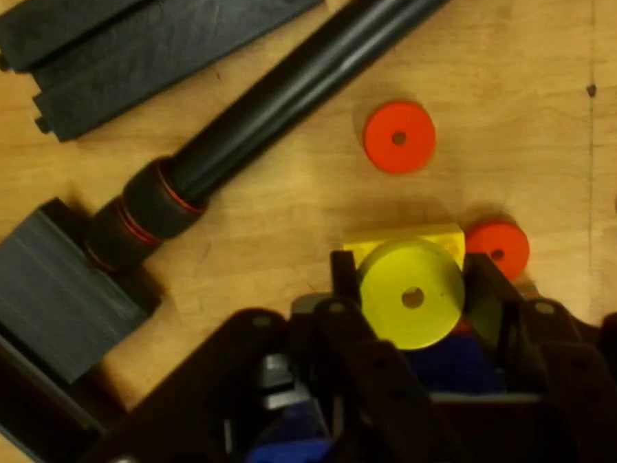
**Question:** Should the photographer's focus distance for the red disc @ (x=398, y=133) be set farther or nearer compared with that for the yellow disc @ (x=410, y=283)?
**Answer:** Farther.

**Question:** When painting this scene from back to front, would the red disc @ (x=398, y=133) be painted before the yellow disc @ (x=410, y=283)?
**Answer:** Yes.

